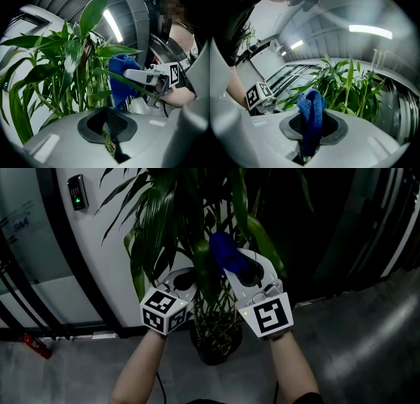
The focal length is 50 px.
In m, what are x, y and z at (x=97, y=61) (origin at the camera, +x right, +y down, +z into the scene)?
(-0.041, -0.119, 0.265)

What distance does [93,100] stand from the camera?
0.506 feet

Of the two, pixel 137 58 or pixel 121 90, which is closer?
pixel 121 90

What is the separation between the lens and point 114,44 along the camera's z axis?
1847 mm

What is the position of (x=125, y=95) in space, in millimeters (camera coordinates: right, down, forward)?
(59, 38, 134)

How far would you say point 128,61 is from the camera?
112 millimetres

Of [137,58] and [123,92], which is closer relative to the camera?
[123,92]

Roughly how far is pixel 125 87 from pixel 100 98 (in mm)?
88

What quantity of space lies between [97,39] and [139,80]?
20.6cm

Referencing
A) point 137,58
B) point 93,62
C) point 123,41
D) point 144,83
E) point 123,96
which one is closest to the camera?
point 144,83

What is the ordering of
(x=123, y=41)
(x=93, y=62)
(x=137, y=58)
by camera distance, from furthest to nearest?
1. (x=137, y=58)
2. (x=123, y=41)
3. (x=93, y=62)

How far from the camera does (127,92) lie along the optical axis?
0.131 meters

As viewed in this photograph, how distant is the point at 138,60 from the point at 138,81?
349.8cm

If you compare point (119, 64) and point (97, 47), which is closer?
point (119, 64)

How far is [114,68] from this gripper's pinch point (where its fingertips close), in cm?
9.6

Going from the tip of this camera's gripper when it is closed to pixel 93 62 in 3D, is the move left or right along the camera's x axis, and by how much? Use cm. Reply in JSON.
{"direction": "left", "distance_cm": 6.7}

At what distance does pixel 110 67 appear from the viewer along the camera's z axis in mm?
135

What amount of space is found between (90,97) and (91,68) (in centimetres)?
13.0

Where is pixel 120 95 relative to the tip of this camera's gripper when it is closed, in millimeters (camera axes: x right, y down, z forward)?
(37, -18, 29)

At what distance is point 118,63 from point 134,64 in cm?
4.2

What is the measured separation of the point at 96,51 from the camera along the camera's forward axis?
0.246 m

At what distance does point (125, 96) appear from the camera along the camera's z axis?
5.28 inches

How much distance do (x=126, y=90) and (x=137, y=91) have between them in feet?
0.128

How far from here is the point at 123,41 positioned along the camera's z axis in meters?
1.700

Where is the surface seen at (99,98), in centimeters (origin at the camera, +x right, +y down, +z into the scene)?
(-1.9, 5.3, 16.0)
